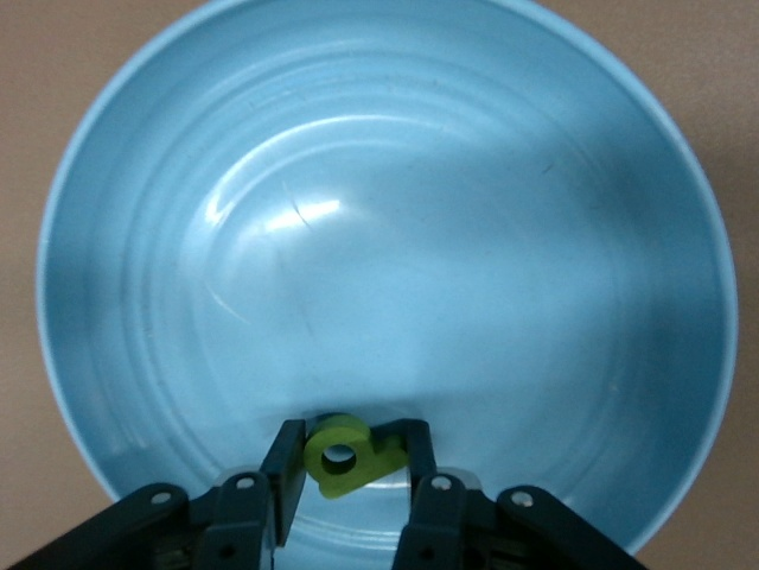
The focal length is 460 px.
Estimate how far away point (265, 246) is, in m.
0.150
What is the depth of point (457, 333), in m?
0.148
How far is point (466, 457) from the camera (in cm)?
15.6
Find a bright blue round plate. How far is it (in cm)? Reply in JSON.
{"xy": [381, 210], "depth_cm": 14.3}
